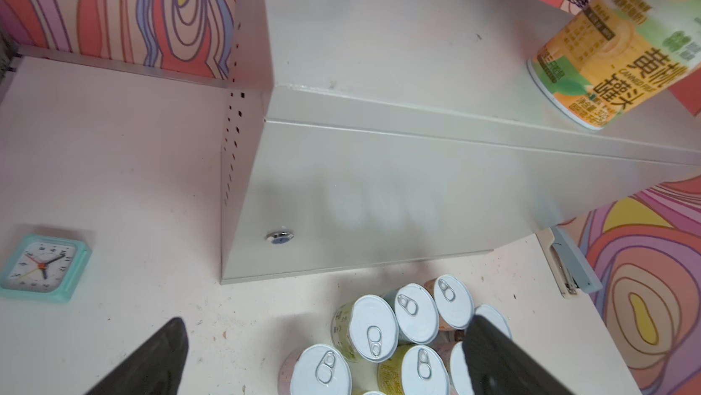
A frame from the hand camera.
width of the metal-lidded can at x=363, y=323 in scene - 0.09 m
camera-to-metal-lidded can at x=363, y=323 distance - 0.37 m
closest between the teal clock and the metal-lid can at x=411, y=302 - the teal clock
